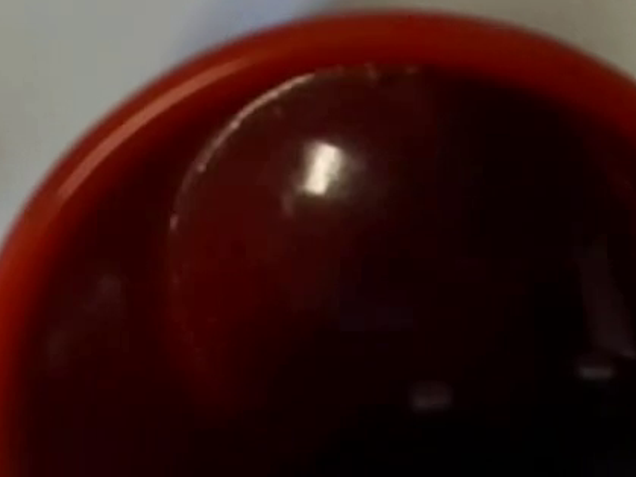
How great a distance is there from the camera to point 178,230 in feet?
0.608

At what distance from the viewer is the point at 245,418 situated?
0.190 m

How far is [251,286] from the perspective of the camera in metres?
0.191

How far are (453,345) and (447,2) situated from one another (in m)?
0.062

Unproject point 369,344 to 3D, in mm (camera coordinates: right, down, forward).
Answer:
(9, 18, 195)

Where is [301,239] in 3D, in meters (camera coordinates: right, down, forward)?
(-0.002, 0.000, 0.190)

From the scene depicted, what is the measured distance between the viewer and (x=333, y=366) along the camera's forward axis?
0.194 m

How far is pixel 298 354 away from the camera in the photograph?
19.3cm

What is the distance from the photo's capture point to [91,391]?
0.163m

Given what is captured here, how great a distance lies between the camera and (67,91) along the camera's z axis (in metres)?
0.203

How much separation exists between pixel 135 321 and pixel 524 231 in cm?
6.6

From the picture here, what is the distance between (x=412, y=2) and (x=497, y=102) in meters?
0.028

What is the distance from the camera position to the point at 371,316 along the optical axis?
0.637ft

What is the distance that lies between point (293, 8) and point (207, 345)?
61 mm

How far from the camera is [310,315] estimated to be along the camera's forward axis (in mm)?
193

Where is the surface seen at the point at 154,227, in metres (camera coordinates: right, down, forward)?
(-0.025, -0.002, 0.180)

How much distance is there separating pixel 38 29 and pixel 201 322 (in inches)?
2.32
